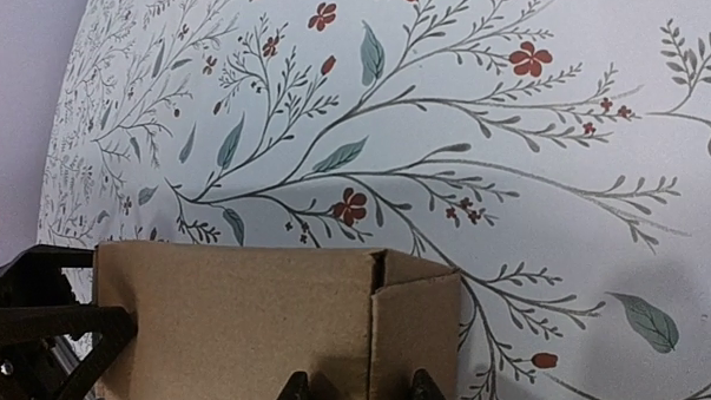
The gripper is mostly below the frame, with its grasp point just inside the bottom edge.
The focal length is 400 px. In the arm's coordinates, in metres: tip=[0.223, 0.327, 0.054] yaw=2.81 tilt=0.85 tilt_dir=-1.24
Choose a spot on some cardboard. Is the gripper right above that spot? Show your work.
Cardboard: pixel (232, 319)
Spot straight below the gripper: (359, 387)
Error right in the image ≈ -0.038 m
Error up in the image ≈ 0.015 m
Image right, in the arm's axes = (cos(yaw), sin(yaw)) = (cos(2.81), sin(2.81)) = (-0.946, 0.326)
Image up, in the arm's axes = (-sin(yaw), cos(yaw)) = (-0.326, -0.946)
Move = error right · image right + error up · image up = -0.038 · (-0.946, 0.326) + 0.015 · (-0.326, -0.946) = (0.031, -0.027) m
New position = tip + move = (0.223, 0.327) + (0.031, -0.027) = (0.254, 0.300) m
Distance to move = √(0.031² + (-0.027)²) = 0.041 m
Lined up (within 0.02 m)? 0.041 ≥ 0.02, so no
